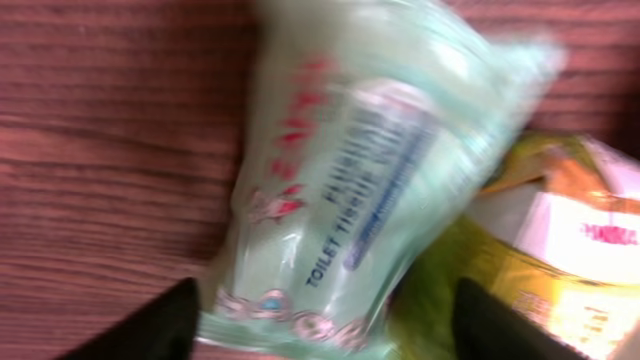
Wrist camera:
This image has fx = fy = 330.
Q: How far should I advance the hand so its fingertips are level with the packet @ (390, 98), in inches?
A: The axial distance from the jaws to the packet @ (390, 98) is 0.3 in.
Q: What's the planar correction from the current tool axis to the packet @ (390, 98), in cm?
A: The alignment correction needed for the packet @ (390, 98) in gripper coordinates is 1.7 cm right and 5.6 cm up.
